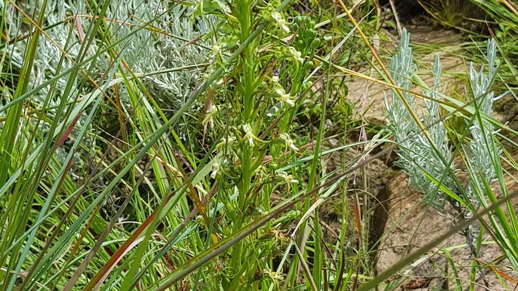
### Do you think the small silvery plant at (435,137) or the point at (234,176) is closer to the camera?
The point at (234,176)

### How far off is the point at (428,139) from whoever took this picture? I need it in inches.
41.8 in

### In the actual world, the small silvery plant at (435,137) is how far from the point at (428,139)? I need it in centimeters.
1.0 cm

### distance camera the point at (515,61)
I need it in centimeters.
128.7 cm

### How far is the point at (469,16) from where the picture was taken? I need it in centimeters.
143.3 cm

